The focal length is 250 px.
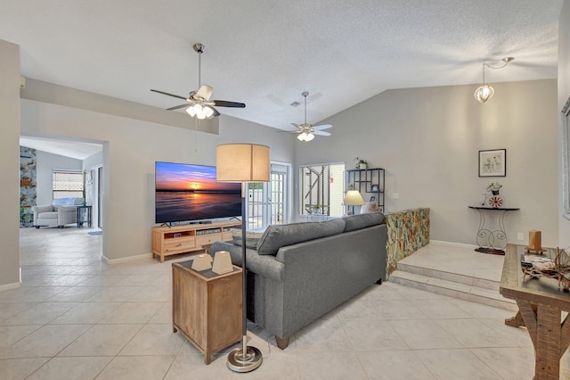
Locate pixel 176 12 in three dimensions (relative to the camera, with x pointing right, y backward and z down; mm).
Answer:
(-1189, -2783, -1942)

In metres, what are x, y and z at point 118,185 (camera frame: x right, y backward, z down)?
(-2.81, -4.29, -0.07)

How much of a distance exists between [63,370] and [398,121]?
6.21m

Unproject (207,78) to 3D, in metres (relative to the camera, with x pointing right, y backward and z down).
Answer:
(-1.30, -4.21, -1.84)

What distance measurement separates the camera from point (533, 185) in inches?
173

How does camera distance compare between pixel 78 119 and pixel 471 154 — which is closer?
pixel 78 119

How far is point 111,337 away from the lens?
7.08 feet

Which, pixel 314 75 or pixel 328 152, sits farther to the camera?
pixel 328 152

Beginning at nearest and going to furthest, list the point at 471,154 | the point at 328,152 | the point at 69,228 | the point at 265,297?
the point at 265,297
the point at 471,154
the point at 328,152
the point at 69,228

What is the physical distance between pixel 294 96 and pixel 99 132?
355 centimetres

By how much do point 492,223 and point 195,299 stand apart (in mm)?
5326

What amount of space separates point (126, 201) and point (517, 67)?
6.78 meters

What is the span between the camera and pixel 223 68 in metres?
3.95

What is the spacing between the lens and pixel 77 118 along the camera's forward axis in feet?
12.9

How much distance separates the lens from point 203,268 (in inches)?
79.5

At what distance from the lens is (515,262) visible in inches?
79.2

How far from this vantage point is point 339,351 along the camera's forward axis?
1.99 meters

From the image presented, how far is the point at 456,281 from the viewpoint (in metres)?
3.31

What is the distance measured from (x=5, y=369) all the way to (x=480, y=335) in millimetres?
3696

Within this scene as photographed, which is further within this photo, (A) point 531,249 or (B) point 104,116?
(B) point 104,116

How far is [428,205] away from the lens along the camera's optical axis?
5250 mm

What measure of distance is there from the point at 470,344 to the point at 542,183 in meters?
3.87

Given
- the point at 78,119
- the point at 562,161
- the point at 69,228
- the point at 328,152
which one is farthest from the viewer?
the point at 69,228
